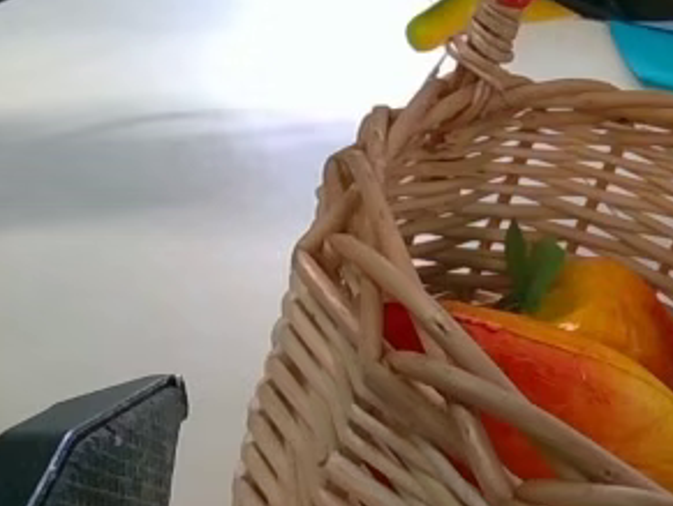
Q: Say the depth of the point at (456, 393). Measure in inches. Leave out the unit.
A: 5.3
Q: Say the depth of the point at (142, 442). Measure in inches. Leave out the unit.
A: 3.4
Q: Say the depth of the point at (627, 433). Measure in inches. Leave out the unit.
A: 8.5
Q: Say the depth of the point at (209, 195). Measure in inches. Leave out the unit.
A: 15.2
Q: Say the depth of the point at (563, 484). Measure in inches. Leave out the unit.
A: 4.9
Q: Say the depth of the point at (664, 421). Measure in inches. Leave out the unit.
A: 8.7
